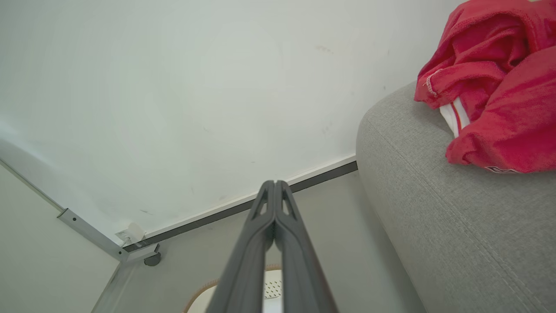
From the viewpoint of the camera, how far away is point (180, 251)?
907 millimetres

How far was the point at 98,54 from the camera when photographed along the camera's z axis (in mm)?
570

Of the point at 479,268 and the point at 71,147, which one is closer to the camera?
the point at 479,268

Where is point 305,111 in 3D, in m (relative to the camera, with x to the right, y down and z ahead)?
(0.090, -0.196, 0.664)

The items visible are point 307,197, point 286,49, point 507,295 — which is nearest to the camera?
point 507,295

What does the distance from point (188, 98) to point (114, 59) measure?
0.220m

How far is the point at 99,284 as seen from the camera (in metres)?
0.779

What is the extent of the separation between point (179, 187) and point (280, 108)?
20.07 inches

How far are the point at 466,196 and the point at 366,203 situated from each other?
47.1 centimetres

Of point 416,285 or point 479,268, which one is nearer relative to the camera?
point 479,268

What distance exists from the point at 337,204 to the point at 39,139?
1082 millimetres

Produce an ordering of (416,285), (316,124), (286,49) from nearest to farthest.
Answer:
(416,285) < (286,49) < (316,124)

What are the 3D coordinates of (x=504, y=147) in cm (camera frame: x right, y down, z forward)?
(18.9, -2.2, 16.5)

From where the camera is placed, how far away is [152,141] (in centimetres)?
72.7

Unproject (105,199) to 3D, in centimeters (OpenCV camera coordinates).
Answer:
(-72.8, 10.9, 88.4)

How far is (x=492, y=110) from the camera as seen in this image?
0.175 metres

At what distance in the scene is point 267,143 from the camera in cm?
73.1

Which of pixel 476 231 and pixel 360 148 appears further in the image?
pixel 360 148

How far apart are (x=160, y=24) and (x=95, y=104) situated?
344mm

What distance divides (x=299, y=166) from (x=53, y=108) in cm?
84.1

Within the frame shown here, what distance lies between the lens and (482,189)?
0.197 meters

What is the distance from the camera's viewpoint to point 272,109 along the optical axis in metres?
0.661

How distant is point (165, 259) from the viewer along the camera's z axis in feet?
2.965
